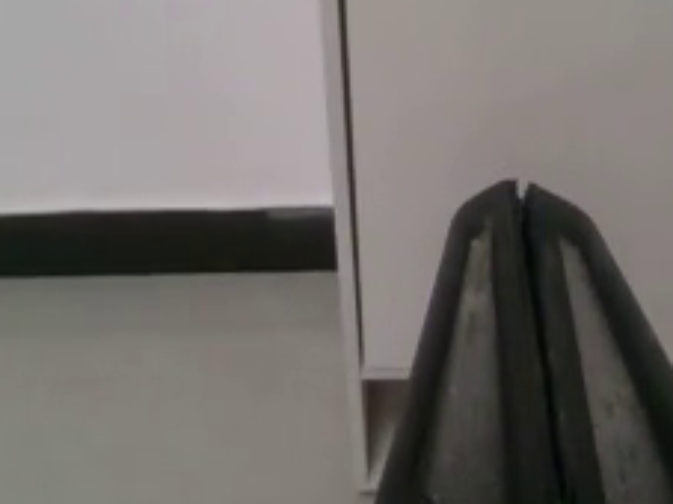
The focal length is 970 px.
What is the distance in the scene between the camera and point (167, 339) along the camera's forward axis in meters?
0.85

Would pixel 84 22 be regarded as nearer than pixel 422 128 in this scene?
No

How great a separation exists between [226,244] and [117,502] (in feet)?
0.81

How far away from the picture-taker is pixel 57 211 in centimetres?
86.8

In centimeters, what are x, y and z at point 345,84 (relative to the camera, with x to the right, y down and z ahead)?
(0.6, -8.1, 47.6)

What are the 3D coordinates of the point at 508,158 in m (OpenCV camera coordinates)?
(0.091, -0.049, 0.504)

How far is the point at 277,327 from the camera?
851 millimetres

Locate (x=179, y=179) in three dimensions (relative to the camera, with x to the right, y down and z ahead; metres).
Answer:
(-0.130, -0.062, 0.847)

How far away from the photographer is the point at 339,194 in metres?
0.52

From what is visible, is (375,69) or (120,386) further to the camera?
(120,386)

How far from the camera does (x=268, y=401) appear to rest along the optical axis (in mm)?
795

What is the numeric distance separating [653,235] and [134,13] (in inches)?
16.88

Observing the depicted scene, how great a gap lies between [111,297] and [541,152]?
50.0cm

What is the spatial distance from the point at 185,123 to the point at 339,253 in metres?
0.32

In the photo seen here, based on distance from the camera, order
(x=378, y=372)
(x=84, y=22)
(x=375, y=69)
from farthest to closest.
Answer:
(x=84, y=22) > (x=378, y=372) > (x=375, y=69)

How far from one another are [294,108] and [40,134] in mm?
210

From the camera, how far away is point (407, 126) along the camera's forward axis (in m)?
0.49

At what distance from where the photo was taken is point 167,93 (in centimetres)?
79.5

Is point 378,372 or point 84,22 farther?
point 84,22

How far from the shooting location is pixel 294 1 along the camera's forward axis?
2.427ft

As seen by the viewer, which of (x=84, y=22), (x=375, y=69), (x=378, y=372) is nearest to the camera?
(x=375, y=69)

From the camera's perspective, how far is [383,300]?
568 millimetres

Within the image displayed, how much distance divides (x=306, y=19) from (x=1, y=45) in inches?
9.25
